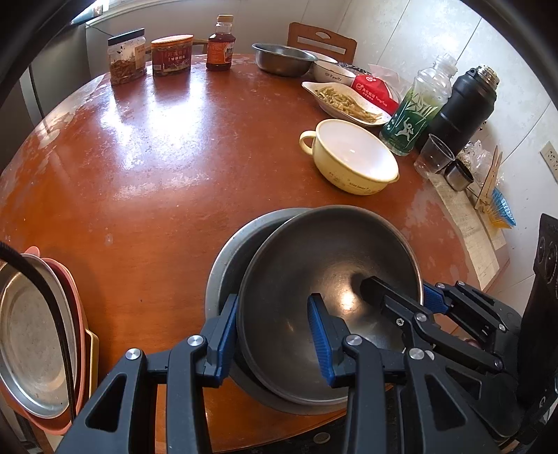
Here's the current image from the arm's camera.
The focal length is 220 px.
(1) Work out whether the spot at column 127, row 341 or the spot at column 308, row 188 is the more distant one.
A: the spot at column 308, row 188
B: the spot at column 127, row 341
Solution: A
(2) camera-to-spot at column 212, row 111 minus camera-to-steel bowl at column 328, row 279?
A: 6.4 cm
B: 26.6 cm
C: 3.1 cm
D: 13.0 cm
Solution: D
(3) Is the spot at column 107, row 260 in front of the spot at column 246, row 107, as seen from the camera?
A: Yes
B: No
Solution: A
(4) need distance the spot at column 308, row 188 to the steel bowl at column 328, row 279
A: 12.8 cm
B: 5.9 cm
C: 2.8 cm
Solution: A
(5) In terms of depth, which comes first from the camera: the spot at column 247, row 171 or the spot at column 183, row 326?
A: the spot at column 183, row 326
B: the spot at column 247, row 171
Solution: A
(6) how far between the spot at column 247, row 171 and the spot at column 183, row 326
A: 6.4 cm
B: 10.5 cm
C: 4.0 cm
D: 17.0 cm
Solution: D
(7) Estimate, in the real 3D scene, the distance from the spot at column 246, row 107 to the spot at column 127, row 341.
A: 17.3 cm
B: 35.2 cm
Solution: B
